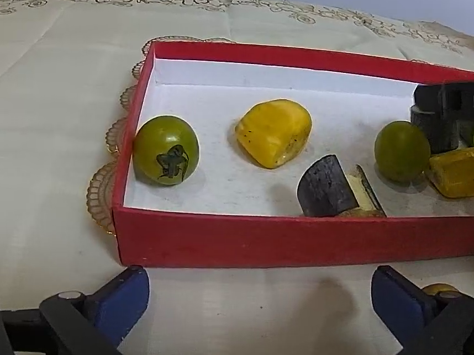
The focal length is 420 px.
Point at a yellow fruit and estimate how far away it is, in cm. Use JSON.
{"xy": [272, 133], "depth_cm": 22.9}
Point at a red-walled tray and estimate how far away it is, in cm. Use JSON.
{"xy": [201, 73], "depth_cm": 30.7}
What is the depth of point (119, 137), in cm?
24.6
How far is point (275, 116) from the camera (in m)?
0.24
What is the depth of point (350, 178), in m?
0.18
